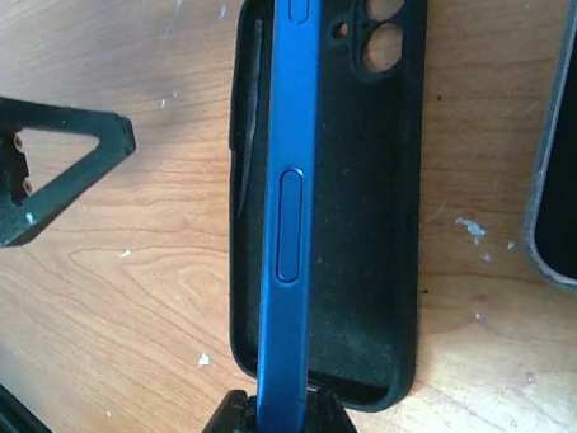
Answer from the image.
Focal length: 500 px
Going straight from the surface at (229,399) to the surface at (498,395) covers 0.090m.
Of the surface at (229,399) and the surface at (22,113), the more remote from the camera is the surface at (22,113).
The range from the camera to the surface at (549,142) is 0.125m.
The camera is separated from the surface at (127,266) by 0.267m.
